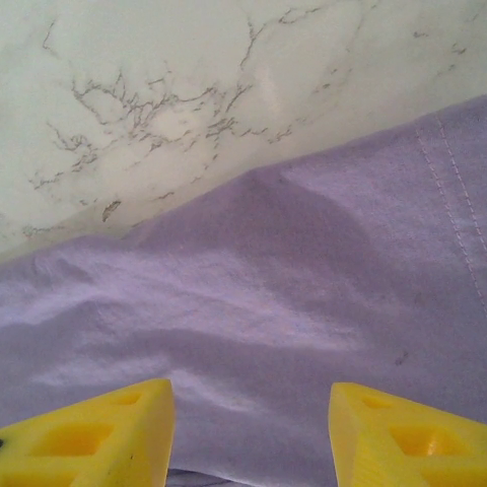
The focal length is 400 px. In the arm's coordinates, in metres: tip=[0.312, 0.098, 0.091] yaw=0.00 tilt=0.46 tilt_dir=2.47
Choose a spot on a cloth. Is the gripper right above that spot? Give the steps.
Cloth: at (374, 261)
Going straight down, the gripper lands at: (317, 312)
Offset right in the picture ≈ 0.020 m
Offset up in the picture ≈ 0.021 m
Picture right, in the arm's axes = (cos(yaw), sin(yaw)) = (cos(0.00), sin(0.00)) = (1.000, 0.000)
Picture up, in the arm's axes = (-sin(yaw), cos(yaw)) = (0.000, 1.000)
Move = offset right × picture right + offset up × picture up = 0.020 × (1.000, 0.000) + 0.021 × (0.000, 1.000) = (0.020, 0.021) m
Goal = tip + move = (0.312, 0.098) + (0.020, 0.021) = (0.332, 0.119) m
Distance to move = √(0.020² + 0.021²) = 0.029 m
Lined up (within 0.02 m)? 0.029 ≥ 0.02, so no
